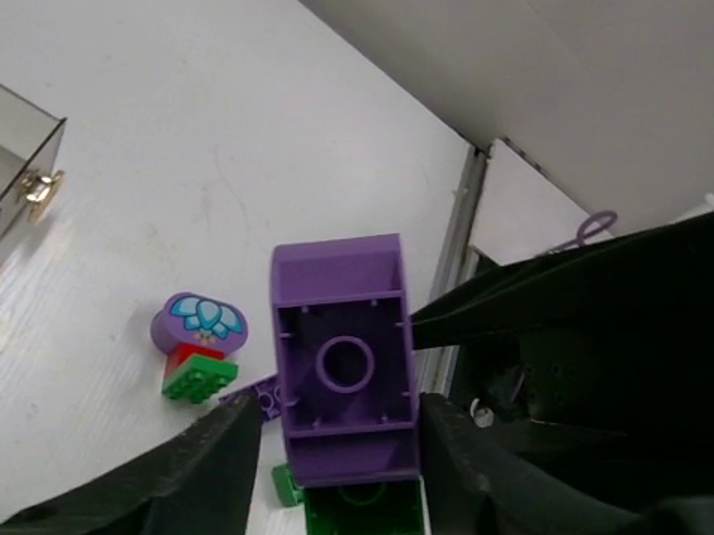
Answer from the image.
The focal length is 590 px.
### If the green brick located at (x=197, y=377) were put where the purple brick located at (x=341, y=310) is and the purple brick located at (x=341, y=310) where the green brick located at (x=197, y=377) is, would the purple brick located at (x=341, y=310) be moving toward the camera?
No.

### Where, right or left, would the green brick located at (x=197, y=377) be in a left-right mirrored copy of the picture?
Right.

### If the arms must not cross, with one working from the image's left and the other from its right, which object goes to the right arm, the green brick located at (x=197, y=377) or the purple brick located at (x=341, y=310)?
The purple brick.

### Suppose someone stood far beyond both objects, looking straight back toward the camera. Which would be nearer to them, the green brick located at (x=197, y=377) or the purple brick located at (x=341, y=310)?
The green brick.

